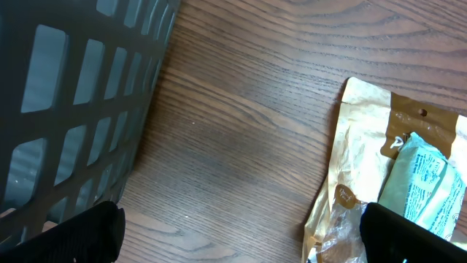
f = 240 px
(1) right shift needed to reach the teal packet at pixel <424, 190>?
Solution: yes
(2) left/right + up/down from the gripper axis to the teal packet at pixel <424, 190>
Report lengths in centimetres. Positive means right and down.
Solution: (15.7, 5.6)
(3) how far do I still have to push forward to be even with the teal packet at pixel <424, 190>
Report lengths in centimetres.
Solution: 8.2
